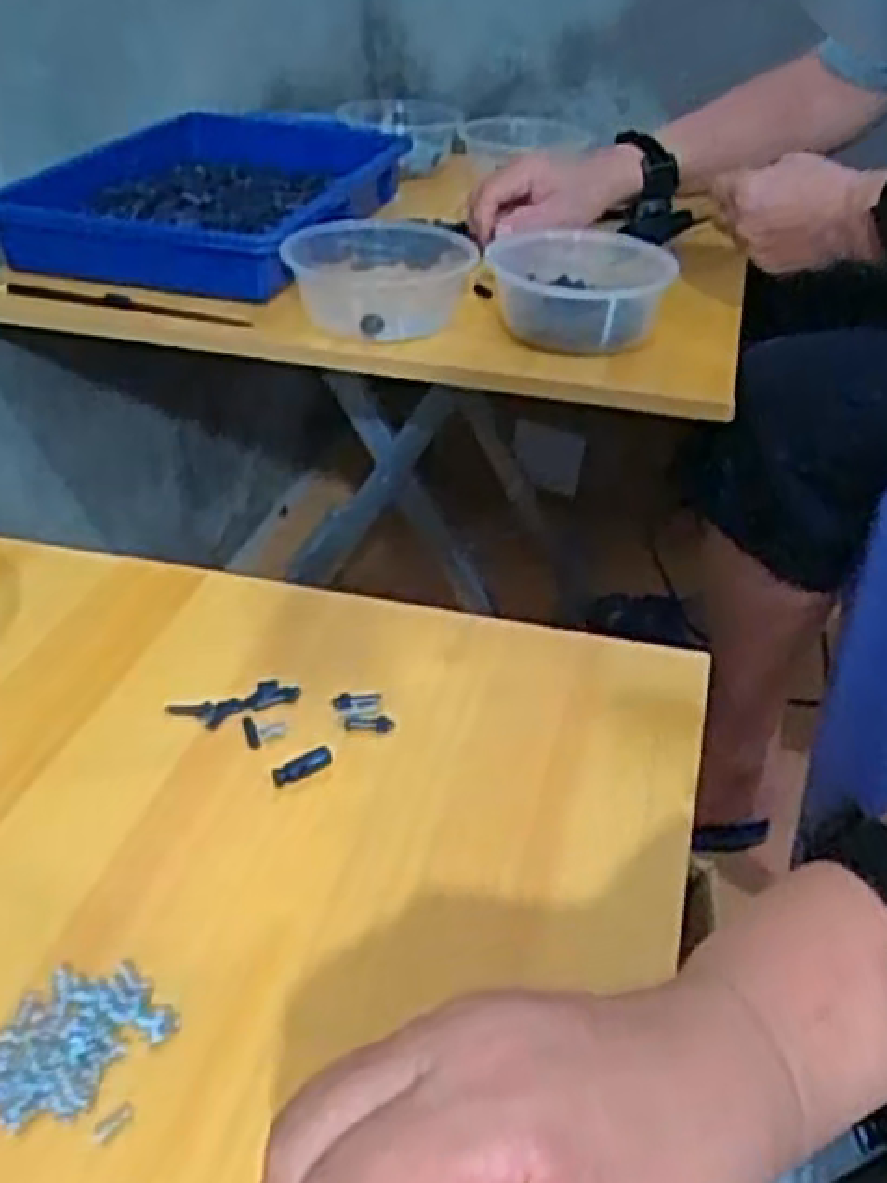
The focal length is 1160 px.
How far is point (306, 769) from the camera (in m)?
0.44
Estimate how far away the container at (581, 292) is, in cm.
84.4
